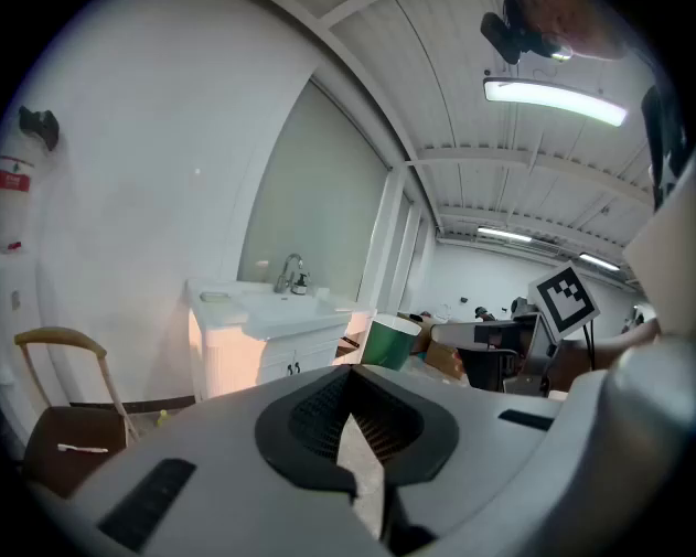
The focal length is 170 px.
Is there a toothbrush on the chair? Yes, a white toothbrush is lying on the chair's seat.
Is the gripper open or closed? It looks closed.
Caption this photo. Gripper view of a white-walled room with a sink
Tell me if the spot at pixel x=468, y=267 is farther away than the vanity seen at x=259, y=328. yes
